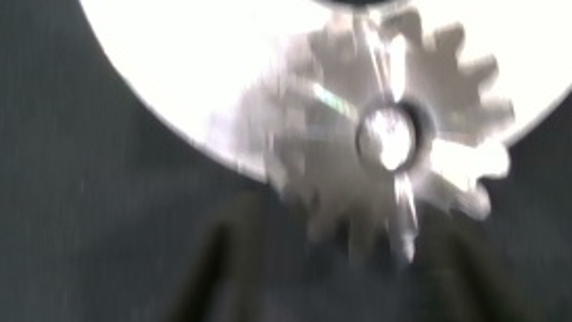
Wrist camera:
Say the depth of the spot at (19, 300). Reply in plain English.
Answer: 17.3 centimetres from the camera.
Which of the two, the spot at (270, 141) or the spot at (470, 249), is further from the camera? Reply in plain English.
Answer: The more distant is the spot at (270, 141).
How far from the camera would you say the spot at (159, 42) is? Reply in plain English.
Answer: It's roughly 16.3 centimetres from the lens.
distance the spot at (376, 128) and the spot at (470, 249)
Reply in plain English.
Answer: It comes to 4.8 centimetres.
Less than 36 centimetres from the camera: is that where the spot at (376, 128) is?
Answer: Yes.
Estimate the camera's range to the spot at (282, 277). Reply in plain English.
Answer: Maybe 18.0 centimetres.
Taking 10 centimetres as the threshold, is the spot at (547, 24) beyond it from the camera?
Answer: Yes.
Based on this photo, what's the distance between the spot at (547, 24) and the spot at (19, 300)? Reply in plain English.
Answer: Straight line: 15.1 centimetres.
